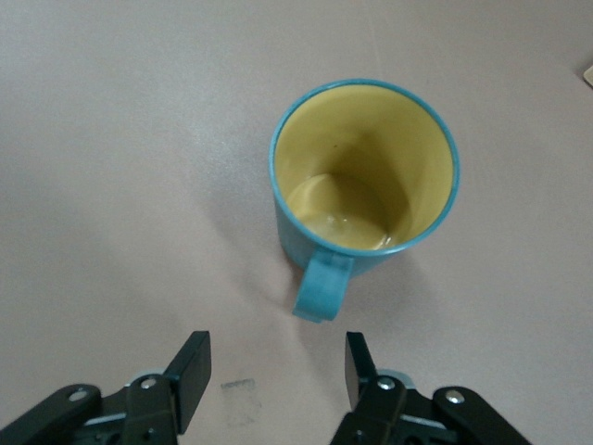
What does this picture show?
A blue mug with a yellow inside stands on a pale surface, with two black gripper fingers at the bottom edge.

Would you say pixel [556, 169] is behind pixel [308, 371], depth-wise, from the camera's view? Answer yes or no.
Yes

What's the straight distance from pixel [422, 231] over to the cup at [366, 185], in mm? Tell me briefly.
I'd say 99 millimetres.

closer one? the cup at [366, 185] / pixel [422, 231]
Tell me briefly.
I'd say pixel [422, 231].

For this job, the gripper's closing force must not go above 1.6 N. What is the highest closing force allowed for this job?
1.6 N

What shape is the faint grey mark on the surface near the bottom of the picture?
Rectangular

